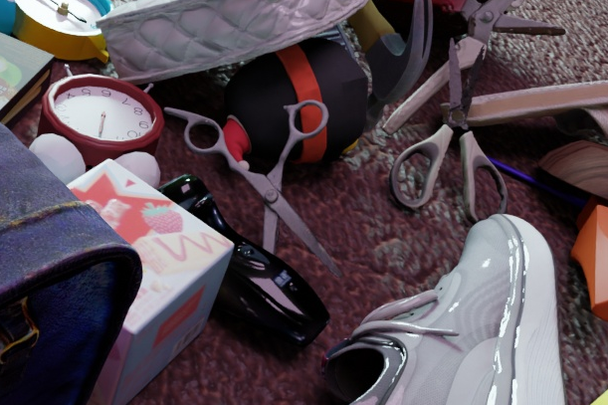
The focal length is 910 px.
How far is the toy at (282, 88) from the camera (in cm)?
67.8
